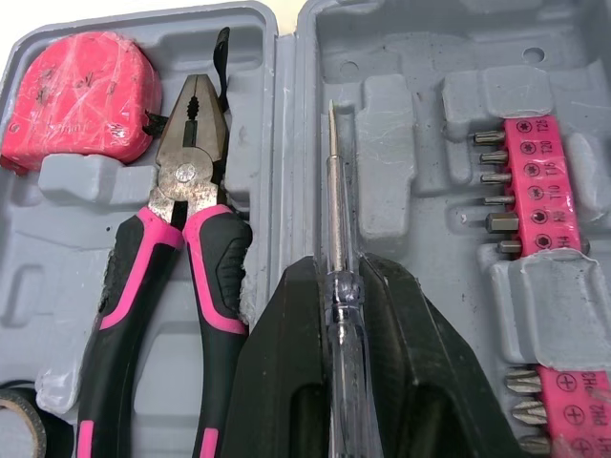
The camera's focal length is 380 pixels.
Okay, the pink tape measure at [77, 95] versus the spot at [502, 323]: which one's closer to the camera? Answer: spot at [502, 323]
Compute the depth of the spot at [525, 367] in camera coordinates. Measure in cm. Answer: 10.4
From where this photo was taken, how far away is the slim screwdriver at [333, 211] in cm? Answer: 11.5
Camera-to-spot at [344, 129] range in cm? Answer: 13.4
